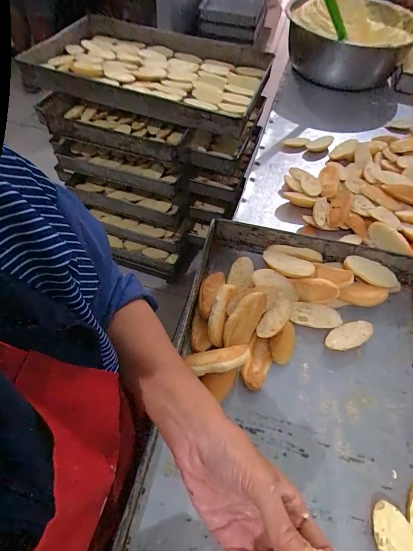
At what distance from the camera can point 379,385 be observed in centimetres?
47.4

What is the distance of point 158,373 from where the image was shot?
1.015ft

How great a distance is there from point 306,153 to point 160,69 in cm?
48.9

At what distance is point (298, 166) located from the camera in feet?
2.467

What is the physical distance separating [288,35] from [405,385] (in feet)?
3.006

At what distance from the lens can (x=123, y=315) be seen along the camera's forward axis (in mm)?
349

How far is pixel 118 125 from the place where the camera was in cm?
87.2

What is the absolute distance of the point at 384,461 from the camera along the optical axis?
421mm

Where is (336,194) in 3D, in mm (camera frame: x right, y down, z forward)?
(259, -161, 662)

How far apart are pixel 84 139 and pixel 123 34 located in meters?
0.433

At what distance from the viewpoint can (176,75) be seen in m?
0.919

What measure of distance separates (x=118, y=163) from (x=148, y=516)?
2.677 feet

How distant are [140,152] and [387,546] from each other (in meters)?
0.835

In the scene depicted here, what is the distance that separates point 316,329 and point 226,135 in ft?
1.787

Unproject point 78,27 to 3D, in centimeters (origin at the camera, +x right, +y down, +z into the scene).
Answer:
(-40.2, -78.1, 104.3)

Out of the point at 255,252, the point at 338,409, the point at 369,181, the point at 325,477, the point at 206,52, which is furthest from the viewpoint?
the point at 206,52

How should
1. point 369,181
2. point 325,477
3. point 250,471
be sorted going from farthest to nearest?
1. point 369,181
2. point 325,477
3. point 250,471

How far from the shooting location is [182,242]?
3.627ft

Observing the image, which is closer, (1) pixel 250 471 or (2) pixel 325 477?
(1) pixel 250 471

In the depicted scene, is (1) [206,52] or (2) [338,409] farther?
(1) [206,52]

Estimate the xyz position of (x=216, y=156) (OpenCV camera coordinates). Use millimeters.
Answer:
(27, -318, 890)

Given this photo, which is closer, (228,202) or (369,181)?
(369,181)

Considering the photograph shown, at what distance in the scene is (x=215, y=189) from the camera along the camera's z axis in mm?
954
